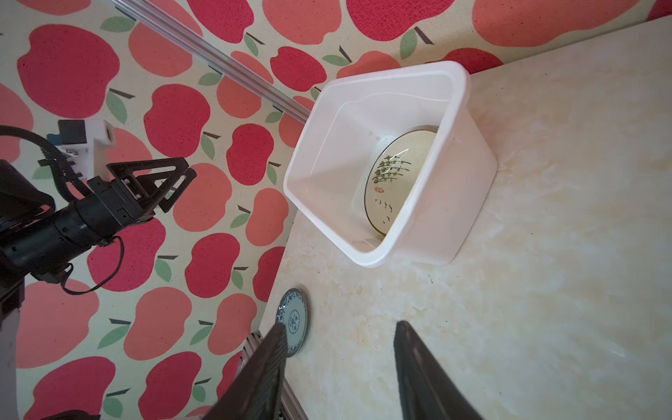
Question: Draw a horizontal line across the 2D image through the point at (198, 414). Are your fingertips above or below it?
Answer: above

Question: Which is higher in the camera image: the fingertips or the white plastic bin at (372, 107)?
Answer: the white plastic bin at (372, 107)

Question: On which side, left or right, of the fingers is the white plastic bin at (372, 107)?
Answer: right

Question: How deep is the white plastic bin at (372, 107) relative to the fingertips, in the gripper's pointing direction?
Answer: 410mm

